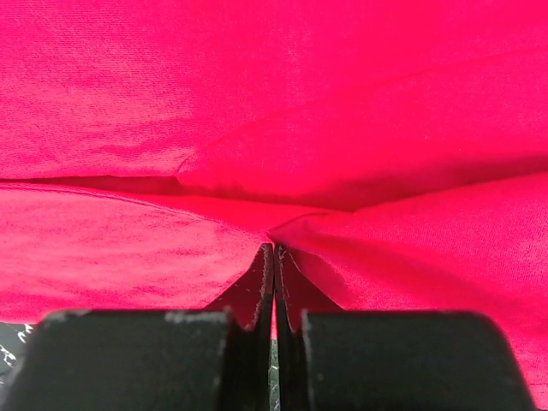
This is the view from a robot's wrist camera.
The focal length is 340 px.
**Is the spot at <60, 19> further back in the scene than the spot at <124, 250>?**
No

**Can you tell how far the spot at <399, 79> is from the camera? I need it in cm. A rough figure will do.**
About 11 cm.

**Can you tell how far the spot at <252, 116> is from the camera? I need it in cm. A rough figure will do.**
13 cm.

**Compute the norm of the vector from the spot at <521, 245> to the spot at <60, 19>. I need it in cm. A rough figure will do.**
My estimate is 19 cm.

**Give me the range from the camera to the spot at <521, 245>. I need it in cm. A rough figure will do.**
It's 12 cm away.

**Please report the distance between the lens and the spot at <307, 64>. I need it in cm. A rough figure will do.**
11 cm from the camera.

